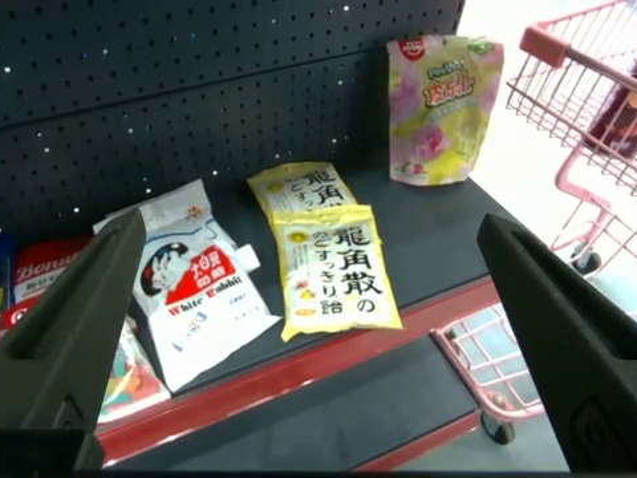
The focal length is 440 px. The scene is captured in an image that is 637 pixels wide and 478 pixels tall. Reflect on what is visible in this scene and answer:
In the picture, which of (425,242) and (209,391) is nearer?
(209,391)

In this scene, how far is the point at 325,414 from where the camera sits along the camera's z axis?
81.3cm

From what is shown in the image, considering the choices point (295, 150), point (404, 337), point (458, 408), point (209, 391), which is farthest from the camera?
point (458, 408)

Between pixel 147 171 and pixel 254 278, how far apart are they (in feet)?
0.681

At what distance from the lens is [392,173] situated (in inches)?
26.50

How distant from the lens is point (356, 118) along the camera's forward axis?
667 mm

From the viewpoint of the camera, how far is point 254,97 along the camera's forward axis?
0.572 metres

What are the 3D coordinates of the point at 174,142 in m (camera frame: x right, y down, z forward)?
(-0.188, -0.125, 0.560)

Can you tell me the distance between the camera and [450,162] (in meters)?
0.650

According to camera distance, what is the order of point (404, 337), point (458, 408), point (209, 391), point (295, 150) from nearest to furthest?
point (209, 391)
point (404, 337)
point (295, 150)
point (458, 408)

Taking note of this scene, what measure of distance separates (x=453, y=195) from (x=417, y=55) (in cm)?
20.4

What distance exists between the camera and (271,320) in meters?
0.480

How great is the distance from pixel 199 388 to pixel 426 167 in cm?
43.3

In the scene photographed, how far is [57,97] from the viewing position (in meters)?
0.464

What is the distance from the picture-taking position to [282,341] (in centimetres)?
47.2

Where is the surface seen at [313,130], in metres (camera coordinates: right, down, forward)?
(-0.008, -0.159, 0.649)

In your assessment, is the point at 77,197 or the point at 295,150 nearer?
the point at 77,197

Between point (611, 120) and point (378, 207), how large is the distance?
296 millimetres

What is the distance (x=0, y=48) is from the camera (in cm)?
41.3

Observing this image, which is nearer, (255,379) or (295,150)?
(255,379)

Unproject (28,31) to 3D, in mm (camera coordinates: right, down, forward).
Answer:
(-289, -208, 415)

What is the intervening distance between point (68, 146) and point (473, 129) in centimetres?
54.1

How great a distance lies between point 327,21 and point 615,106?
1.183ft
